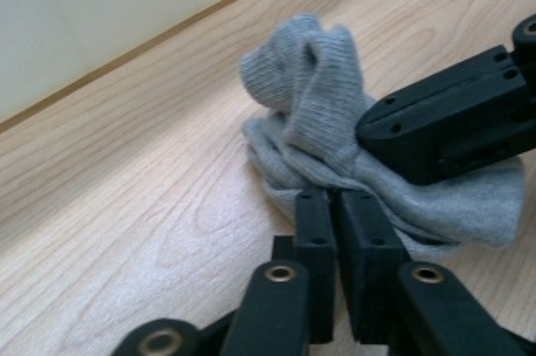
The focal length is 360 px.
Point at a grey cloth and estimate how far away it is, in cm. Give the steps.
Pixel: (301, 72)
Endpoints: (241, 64), (476, 243)
Apparent size = sqrt((476 - 241)**2 + (243 - 64)**2) = 295 px
Physical size ~ 7.4 cm
Depth = focal length * physical size / apparent size = 360 * 7.4 / 295 = 9.0 cm
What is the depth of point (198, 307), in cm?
10.2
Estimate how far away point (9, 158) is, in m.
0.123
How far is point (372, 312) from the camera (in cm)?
6.9
